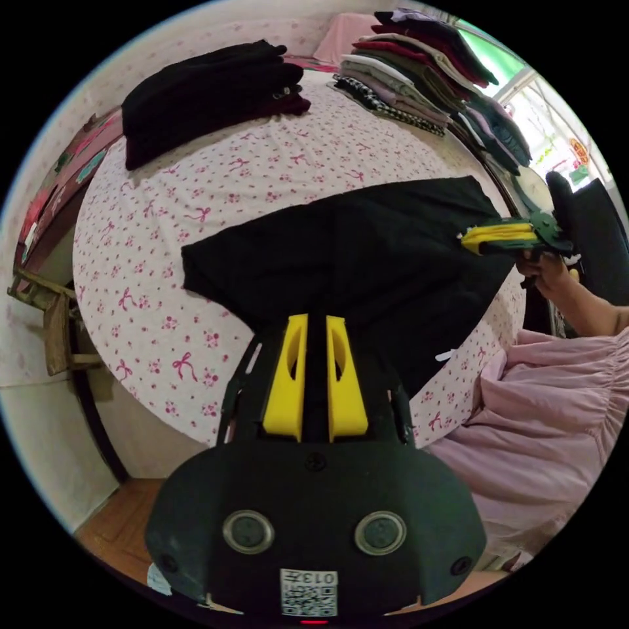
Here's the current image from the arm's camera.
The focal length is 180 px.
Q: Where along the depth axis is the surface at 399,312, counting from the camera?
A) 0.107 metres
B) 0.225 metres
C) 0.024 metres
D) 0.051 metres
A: B
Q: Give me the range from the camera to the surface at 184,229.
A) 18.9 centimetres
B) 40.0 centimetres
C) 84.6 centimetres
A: A
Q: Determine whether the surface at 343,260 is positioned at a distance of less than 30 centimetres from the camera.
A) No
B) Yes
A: B
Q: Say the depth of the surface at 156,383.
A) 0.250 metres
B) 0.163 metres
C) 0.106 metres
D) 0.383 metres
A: B
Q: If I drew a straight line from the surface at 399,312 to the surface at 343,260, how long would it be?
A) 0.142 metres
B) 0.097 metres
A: B
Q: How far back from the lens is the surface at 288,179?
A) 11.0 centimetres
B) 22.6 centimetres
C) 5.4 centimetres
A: B
